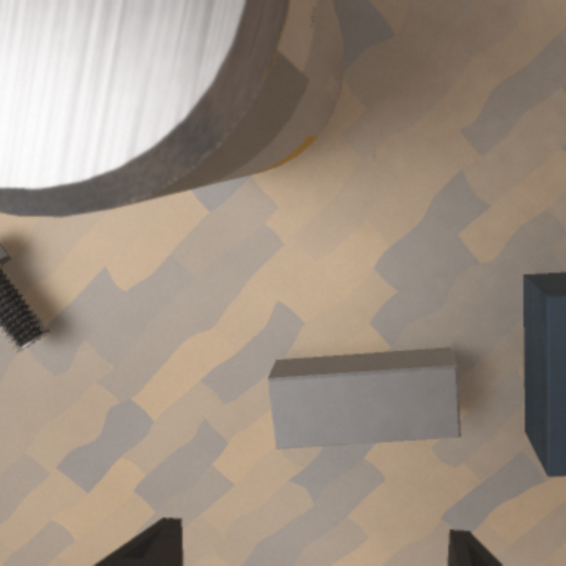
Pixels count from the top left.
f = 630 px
fingertip-nearest of the bolt, the can:
the can
fingertips to the block at pixel column 364, row 398:
0.9 cm right, 0.8 cm up and 6.7 cm forward
the point at column 378, row 348 vertical misalignment, end effector frame:
1.8 cm up
the point at column 515, row 531 horizontal side vs hand:
right
TCP lateral offset to the point at column 378, row 348:
1.3 cm right
